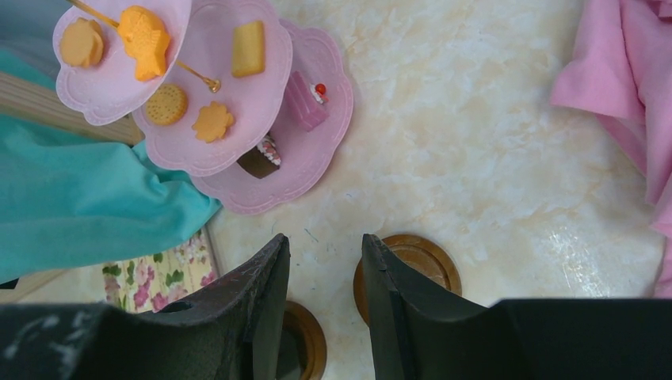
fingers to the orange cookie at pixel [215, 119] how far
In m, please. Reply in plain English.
Distance from the fingertips to the orange cookie at pixel [215, 119]: 0.245 m.
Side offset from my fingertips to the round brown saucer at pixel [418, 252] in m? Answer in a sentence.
Laterally, the round brown saucer at pixel [418, 252] lies away from the gripper tips by 0.087 m to the right.
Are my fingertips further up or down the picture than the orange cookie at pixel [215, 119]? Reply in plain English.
The fingertips are further down in the picture.
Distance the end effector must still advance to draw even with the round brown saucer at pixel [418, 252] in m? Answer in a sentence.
Along the tool axis, the round brown saucer at pixel [418, 252] sits beyond the tool tip by 0.094 m.
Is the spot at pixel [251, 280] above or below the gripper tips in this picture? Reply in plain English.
In the picture, the spot at pixel [251, 280] is below the gripper tips.
